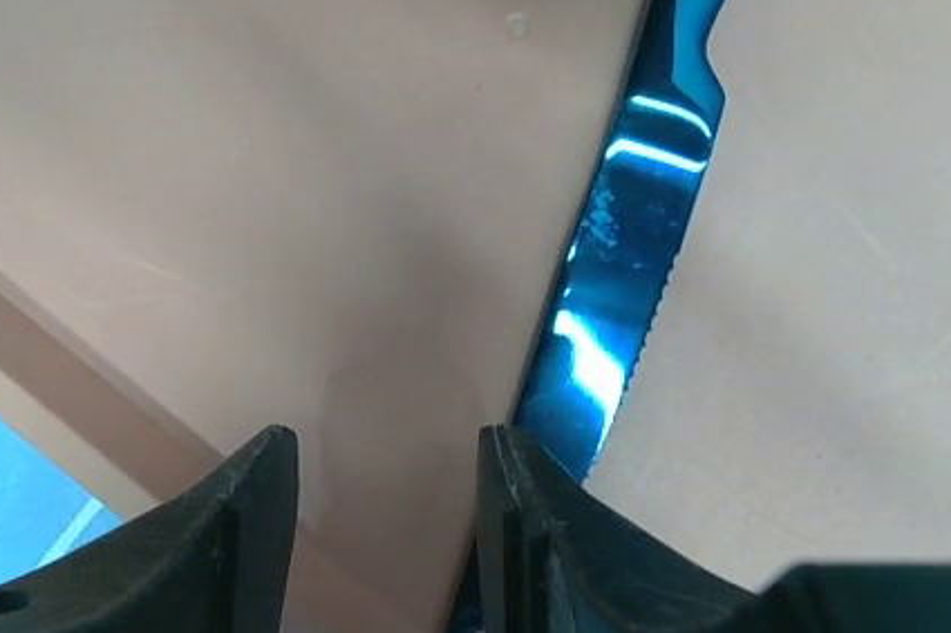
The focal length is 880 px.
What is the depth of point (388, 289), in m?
0.17
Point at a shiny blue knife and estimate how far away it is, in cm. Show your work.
Position in the image: (627, 238)
Opposite edges: (615, 114), (713, 145)
Size in pixels = √((713 - 615)² + (145 - 114)²) = 103 px
True size ≈ 1.9 cm
Depth = focal length · true size / size in pixels = 880 · 1.9 / 103 = 16.2 cm
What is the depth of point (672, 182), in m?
0.16
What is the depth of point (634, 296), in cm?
16.6
